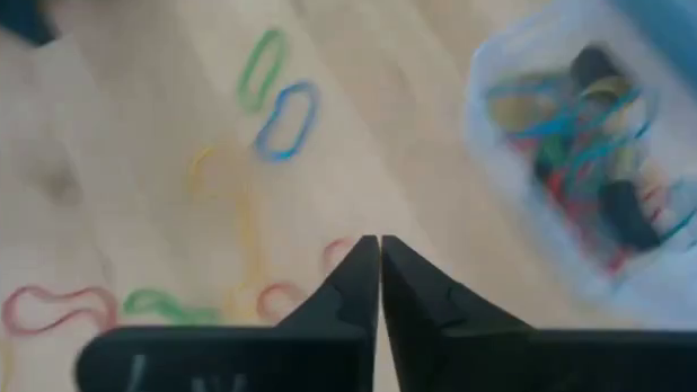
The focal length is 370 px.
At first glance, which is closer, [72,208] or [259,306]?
[259,306]

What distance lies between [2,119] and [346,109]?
0.31m

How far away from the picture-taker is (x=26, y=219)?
302mm

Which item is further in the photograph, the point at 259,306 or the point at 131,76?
the point at 131,76

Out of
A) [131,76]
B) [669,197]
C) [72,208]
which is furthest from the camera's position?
[131,76]

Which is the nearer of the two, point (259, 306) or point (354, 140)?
point (259, 306)

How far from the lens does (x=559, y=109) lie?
0.29 m

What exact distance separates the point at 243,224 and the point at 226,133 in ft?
0.26

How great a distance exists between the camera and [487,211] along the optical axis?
28.1 cm

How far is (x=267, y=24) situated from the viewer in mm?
326

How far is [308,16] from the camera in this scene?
0.33 m

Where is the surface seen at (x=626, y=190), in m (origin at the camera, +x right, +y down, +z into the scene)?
(0.191, -0.003, 0.252)

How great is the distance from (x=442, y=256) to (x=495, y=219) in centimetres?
5.0

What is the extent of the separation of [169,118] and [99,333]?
0.599 feet

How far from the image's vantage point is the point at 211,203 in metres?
0.29

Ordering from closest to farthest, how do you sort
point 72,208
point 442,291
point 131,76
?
point 442,291 → point 72,208 → point 131,76

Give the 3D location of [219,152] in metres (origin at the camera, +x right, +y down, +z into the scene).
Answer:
(-0.108, -0.036, 0.304)

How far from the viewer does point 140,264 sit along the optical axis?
28.9 cm

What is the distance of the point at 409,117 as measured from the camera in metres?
0.30

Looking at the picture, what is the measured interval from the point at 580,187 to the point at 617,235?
1.62 inches

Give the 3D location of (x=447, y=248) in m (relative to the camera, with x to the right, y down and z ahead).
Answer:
(0.074, 0.040, 0.277)

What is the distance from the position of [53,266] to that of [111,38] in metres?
0.21

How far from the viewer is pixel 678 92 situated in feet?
0.95
